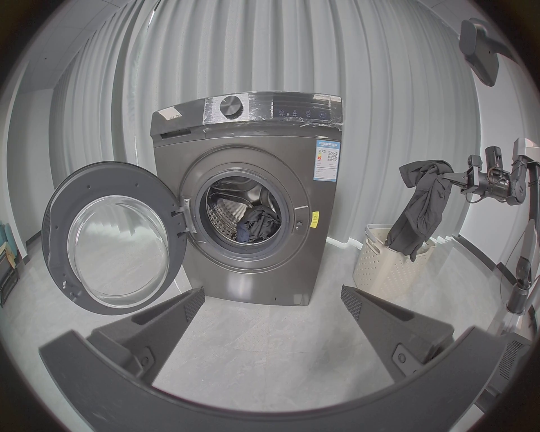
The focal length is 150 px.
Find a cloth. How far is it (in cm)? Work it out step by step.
Position in the image: (259, 222)
Opposite edges: (258, 205), (259, 241)
Size in pixels = sqrt((259 - 258)^2 + (241 - 205)^2) = 36 px
Real size: about 16.1 cm
Distance from the camera = focal length * real size / size in pixels = 150 * 16.1 / 36 = 67.1 cm
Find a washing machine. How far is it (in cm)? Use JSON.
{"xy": [237, 204], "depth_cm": 77.0}
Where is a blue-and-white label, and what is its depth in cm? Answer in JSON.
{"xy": [327, 152], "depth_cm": 35.4}
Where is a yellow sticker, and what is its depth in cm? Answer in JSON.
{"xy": [315, 213], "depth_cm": 42.9}
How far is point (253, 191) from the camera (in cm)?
71.3
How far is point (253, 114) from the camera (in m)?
0.32
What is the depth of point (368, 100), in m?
0.67
